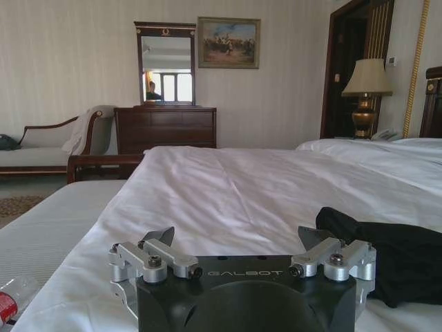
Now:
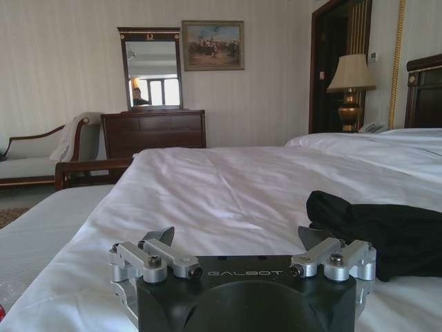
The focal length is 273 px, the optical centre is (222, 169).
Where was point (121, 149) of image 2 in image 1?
[133, 143]
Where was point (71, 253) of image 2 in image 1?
[83, 257]
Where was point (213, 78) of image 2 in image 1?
[226, 76]
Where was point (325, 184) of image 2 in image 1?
[335, 194]
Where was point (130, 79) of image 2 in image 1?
[144, 72]
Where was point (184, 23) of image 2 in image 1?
[201, 19]
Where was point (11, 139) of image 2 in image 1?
[26, 128]
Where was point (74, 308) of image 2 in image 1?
[86, 317]
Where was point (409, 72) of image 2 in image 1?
[428, 80]
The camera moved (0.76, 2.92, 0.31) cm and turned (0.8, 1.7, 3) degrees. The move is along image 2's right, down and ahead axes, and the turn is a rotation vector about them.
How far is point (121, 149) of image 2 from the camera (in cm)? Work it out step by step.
Match in image 1: (133, 143)
Lens distortion: small
With the camera's turn undone = (133, 143) rotated by (-0.8, -1.7, -3) degrees = (123, 152)
Shift in y = 152 − 149 = 3 px, too small to triangulate
Estimated depth ≈ 313.1 cm
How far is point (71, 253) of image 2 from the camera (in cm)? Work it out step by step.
Match in image 1: (83, 257)
Lens distortion: small
With the camera's turn undone = (83, 257) rotated by (-0.8, -1.7, -3) degrees = (77, 270)
Shift in y = 270 − 253 = 17 px
Pixels from centre = 270 − 169 = 101 px
Depth = (focal length × move down − pixels from centre × move ahead) / shift = (273 × 2.92 − 101 × 0.31) / 17 = (797.16 − 31.31) / 17 = 765.85 / 17 = 45.1 cm
